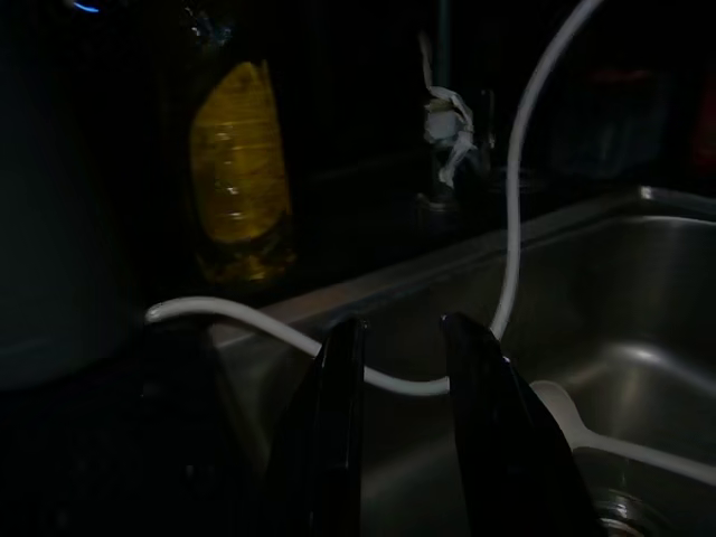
**Quick one: depth of the spot at pixel (274, 206)?**
The spot at pixel (274, 206) sits 34.8cm from the camera.

**How far is the spot at pixel (681, 392) located from the spot at pixel (225, 238)?**
Measured point to point, the spot at pixel (681, 392) and the spot at pixel (225, 238) are 47.6cm apart.

**Estimate the camera's range to the white spoon-like handle at (601, 441).**
In this image, the depth of the white spoon-like handle at (601, 441) is roughly 42.4cm.

**What's the spatial distance between the spot at pixel (118, 284) and the white spoon-like handle at (601, 441)?**
The distance of the spot at pixel (118, 284) from the white spoon-like handle at (601, 441) is about 43.5cm.

**Estimate how far from the lens the spot at pixel (118, 284) is.**
From the viewpoint of this photo, the spot at pixel (118, 284) is 27.7cm away.

